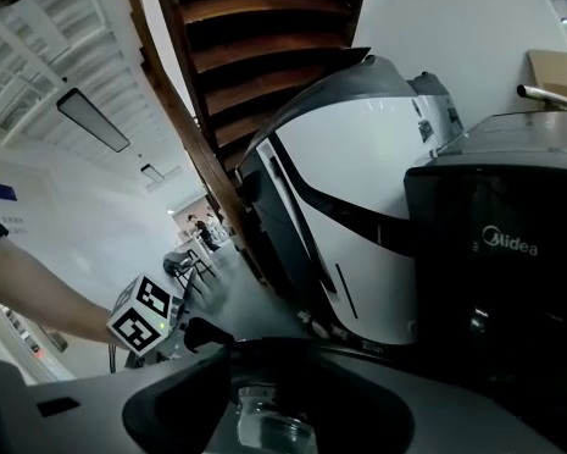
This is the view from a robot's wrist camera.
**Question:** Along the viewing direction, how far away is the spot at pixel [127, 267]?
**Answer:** 61.2in

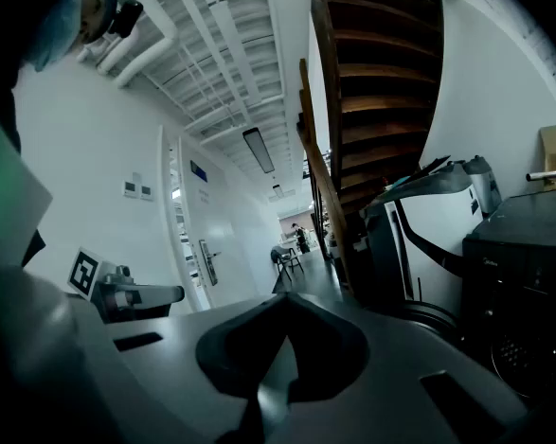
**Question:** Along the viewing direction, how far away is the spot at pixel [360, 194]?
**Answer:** 65.0in

